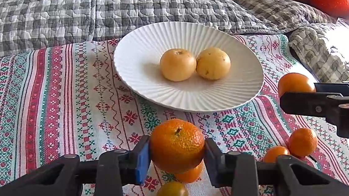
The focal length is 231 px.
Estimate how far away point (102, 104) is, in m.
0.276
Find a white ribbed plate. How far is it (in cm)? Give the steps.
Position in the image: (134, 63)
Edges: (113, 58), (264, 75)
Apparent size = sqrt((264 - 113)**2 + (75 - 58)**2) = 152 px
Physical size ~ 20.8 cm
Distance = focal length * physical size / apparent size = 231 * 20.8 / 152 = 31.6 cm
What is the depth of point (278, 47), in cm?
43.5
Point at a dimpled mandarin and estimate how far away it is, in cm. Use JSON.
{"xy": [177, 144], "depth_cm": 13.3}
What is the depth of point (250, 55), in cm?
34.8
